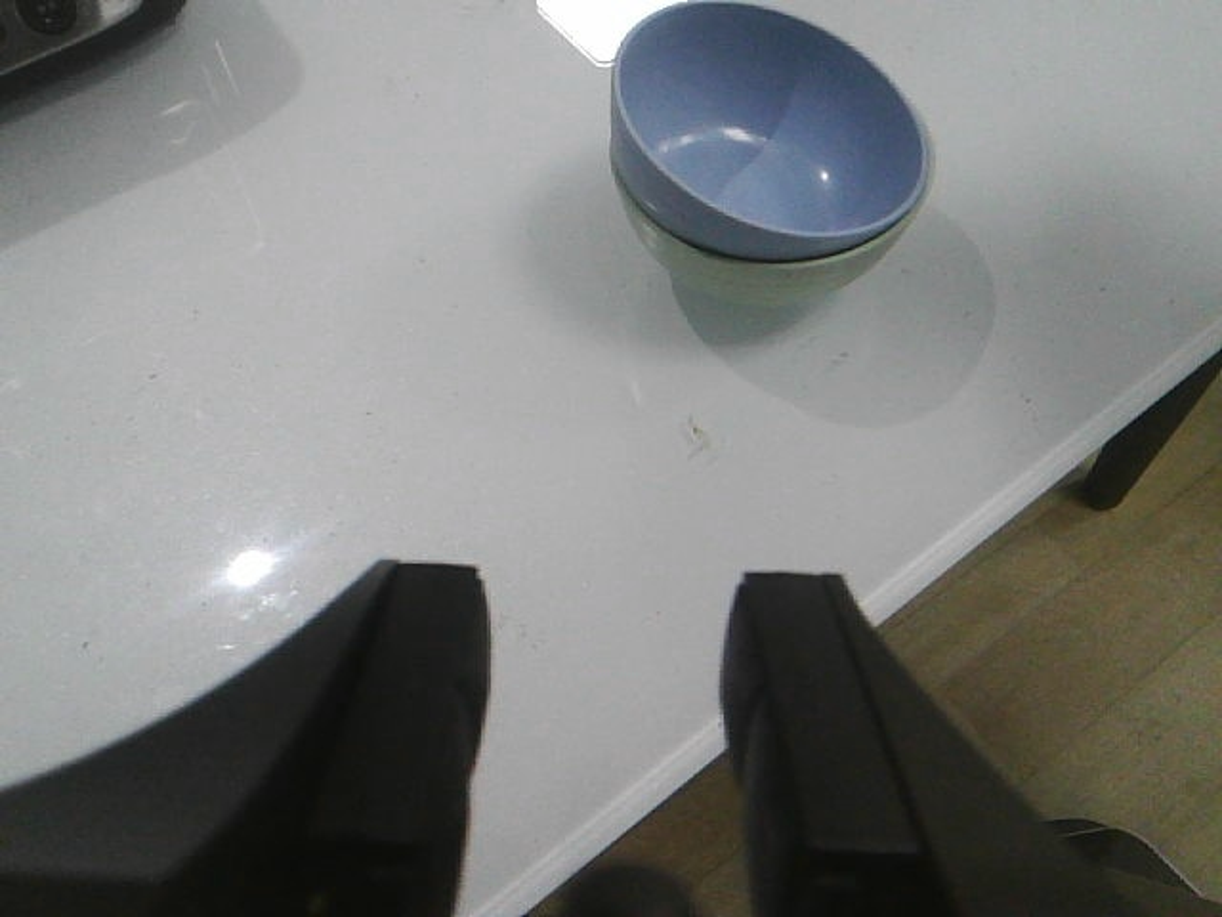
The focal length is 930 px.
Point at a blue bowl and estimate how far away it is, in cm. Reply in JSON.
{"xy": [772, 125], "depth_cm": 44.3}
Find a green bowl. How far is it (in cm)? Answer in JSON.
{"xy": [772, 279], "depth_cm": 36.6}
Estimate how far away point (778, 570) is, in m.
0.34
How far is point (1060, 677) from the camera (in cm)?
111.0
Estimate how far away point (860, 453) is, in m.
0.38
